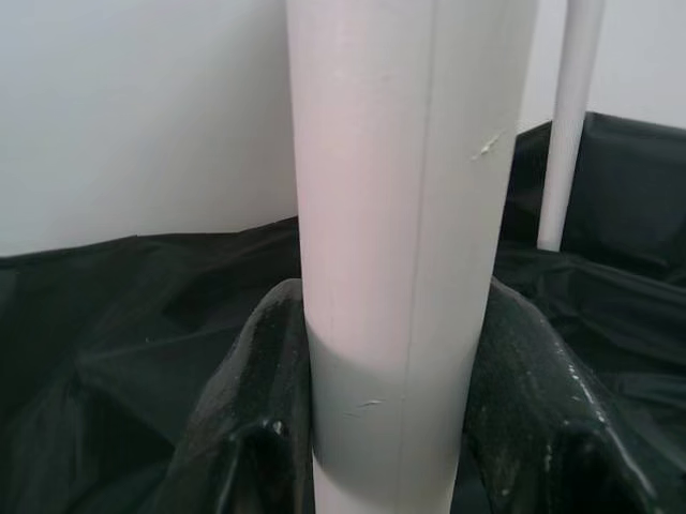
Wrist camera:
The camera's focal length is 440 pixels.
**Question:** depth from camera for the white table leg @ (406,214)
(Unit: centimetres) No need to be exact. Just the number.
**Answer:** 6

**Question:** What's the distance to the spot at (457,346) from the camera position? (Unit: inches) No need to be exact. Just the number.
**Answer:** 3

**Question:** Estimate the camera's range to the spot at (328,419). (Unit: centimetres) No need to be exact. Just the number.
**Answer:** 7

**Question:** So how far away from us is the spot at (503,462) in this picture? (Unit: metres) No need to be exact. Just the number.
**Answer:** 0.06

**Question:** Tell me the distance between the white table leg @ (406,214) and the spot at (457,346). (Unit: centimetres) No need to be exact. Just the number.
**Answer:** 2

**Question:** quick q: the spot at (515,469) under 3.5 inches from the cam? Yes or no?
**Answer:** Yes.

